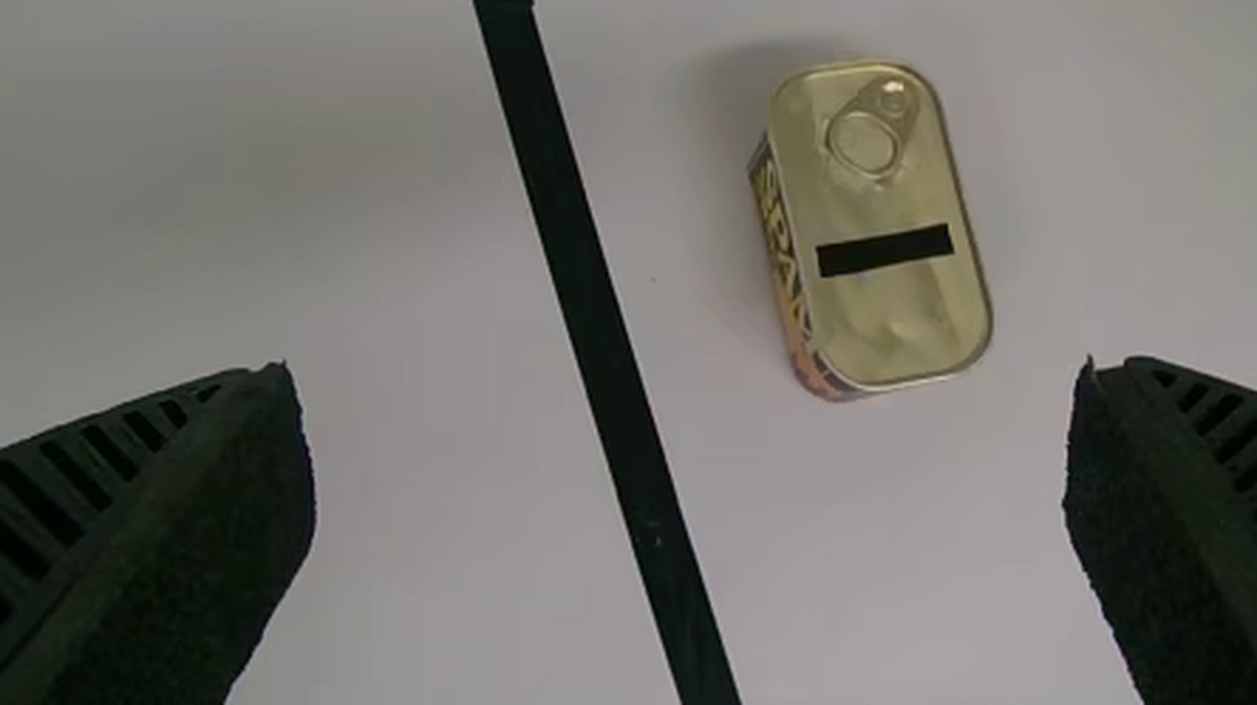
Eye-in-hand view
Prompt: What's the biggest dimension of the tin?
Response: approx. 10.0 centimetres

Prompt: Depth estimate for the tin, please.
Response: approx. 33.7 centimetres

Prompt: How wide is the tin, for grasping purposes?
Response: approx. 6.2 centimetres

